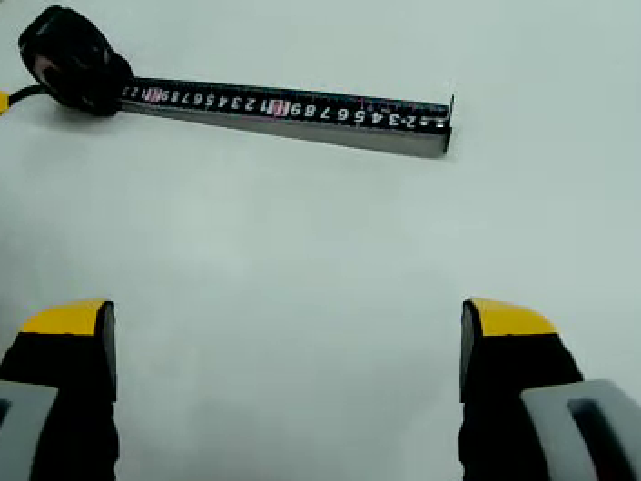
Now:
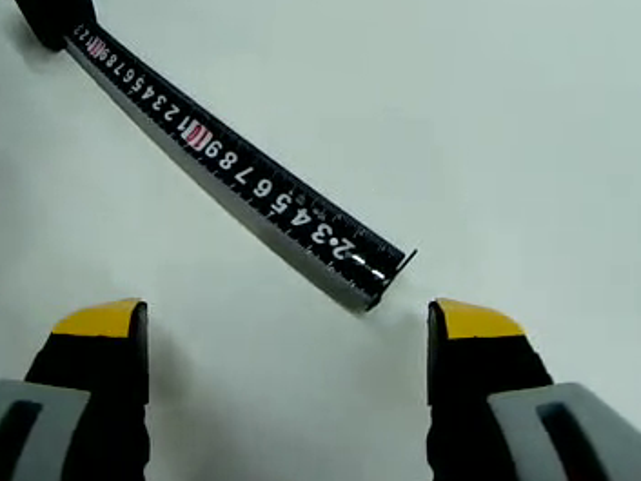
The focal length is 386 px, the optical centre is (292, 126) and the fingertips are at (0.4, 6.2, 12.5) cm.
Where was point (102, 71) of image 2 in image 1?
[172, 106]
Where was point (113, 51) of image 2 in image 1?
[172, 90]
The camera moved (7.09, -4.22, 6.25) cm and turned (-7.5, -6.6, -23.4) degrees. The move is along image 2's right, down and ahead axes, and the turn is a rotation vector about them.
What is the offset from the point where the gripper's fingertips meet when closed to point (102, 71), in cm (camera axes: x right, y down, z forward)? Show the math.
Same point in image 1: (172, 106)
Lens distortion: too large to triangulate
Depth ≈ 20.0 cm
Right of the camera ≈ -10.8 cm
Down from the camera ≈ -3.1 cm
Offset = (right, down, depth) - fingertips = (-10.8, -3.1, 20.0) - (0.4, 6.2, 12.5) = (-11.2, -9.3, 7.5) cm
Between the fingers? no
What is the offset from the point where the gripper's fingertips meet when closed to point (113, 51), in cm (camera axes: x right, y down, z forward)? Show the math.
Same point in image 1: (172, 90)
Lens distortion: too large to triangulate
Depth ≈ 20.3 cm
Right of the camera ≈ -10.3 cm
Down from the camera ≈ -4.3 cm
Offset = (right, down, depth) - fingertips = (-10.3, -4.3, 20.3) - (0.4, 6.2, 12.5) = (-10.7, -10.5, 7.8) cm
Between the fingers? no
